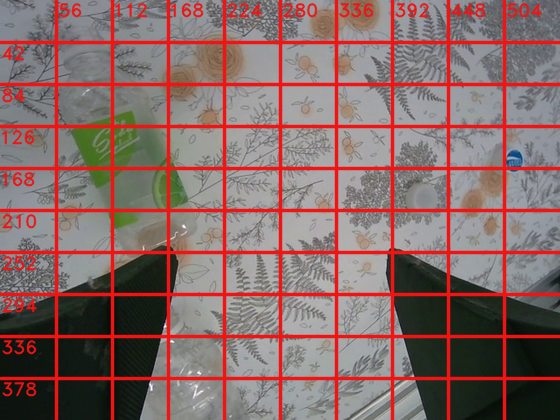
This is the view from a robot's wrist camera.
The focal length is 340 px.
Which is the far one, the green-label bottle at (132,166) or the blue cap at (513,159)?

the blue cap

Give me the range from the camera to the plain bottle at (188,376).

around 31.2 cm

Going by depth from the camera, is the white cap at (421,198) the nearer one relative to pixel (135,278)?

no

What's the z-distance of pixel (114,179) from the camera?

around 22.9 cm

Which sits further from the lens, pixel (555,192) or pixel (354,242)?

pixel (555,192)

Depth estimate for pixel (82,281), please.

around 28.2 cm

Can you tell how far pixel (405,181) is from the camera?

around 35.7 cm

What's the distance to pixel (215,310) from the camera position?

around 31.4 cm

